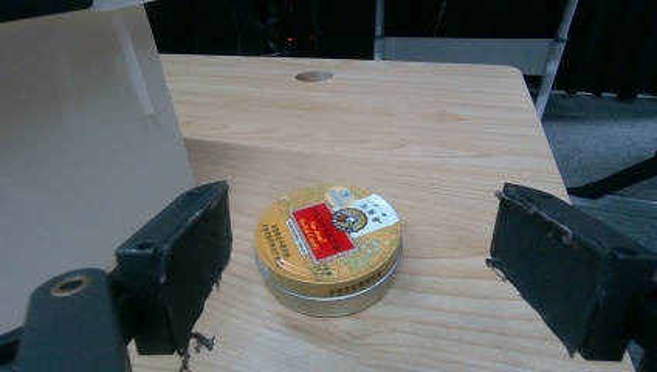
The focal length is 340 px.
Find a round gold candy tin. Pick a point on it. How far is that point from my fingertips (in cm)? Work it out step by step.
Where the fingertips would meet: pixel (354, 205), depth ≈ 11.2 cm
Round gold candy tin: pixel (329, 228), depth ≈ 16.3 cm
Ahead = object depth - fingertip depth = 16.3 - 11.2 = 5.1 cm
Right of the fingertips ≈ -0.8 cm
Down from the fingertips ≈ 1.4 cm
Distance = √(ahead² + right² + down²) = √(5.1² + (-0.8)² + 1.4²) = 5.3 cm
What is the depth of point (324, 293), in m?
0.140
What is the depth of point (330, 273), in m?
0.141
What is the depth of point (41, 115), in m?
0.124
